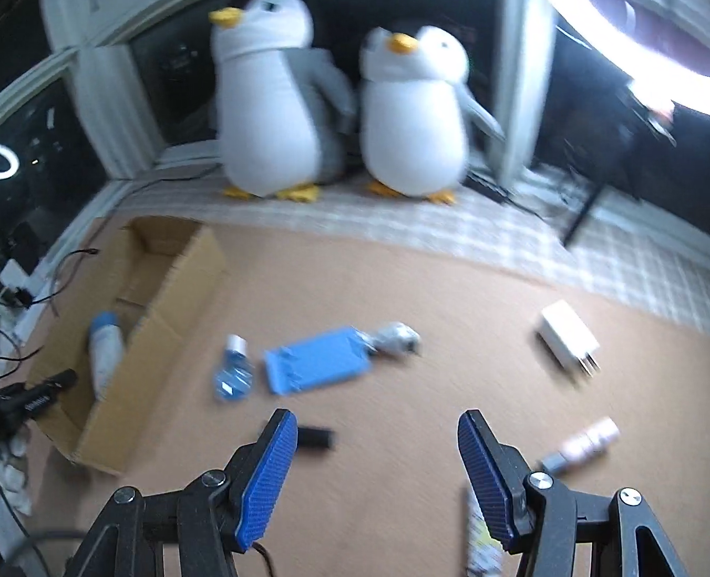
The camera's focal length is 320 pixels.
From where the picture was taken, the pink tube at x=582, y=445 is about 170 millimetres away.
The surface at x=409, y=333 lies at roughly 241 millimetres from the camera.
distance from the pink tube at x=582, y=445 to the white charger at x=566, y=342 is roughly 84 millimetres
The 3D distance between the black stick at x=315, y=436 and the flat strip at x=480, y=550 comes to 140 millimetres.
